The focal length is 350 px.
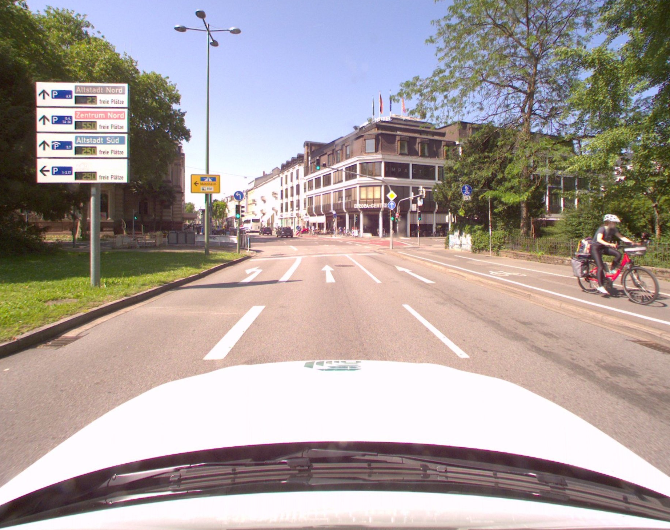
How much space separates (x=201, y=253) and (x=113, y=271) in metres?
8.30

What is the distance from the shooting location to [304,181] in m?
71.8

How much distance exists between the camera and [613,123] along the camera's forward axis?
1113cm

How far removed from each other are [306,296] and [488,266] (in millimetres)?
8762

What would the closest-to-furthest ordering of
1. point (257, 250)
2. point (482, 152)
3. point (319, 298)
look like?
1. point (319, 298)
2. point (482, 152)
3. point (257, 250)

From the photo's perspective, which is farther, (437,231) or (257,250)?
(437,231)

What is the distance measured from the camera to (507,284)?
31.1 ft

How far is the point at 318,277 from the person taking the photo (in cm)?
1101

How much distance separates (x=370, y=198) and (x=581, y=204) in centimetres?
3638

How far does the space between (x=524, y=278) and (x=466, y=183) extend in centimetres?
1311

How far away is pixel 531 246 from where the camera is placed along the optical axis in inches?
653

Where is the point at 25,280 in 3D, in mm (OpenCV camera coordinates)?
(-7748, 364, 8752)

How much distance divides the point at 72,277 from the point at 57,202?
697 centimetres

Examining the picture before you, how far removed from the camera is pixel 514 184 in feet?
65.4

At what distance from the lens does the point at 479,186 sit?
18.7 metres

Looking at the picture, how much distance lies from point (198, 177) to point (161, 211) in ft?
103

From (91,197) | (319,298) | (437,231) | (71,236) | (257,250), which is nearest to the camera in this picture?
(319,298)

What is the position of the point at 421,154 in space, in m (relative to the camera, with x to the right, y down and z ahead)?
(13.99, -17.73, 55.79)

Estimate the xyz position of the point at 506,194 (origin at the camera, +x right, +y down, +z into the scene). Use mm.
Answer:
(7977, -3240, 16266)

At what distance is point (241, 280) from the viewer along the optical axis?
10.9 metres

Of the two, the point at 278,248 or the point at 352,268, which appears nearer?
the point at 352,268

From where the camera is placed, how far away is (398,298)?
7.90 meters

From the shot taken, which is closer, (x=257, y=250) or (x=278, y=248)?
(x=257, y=250)
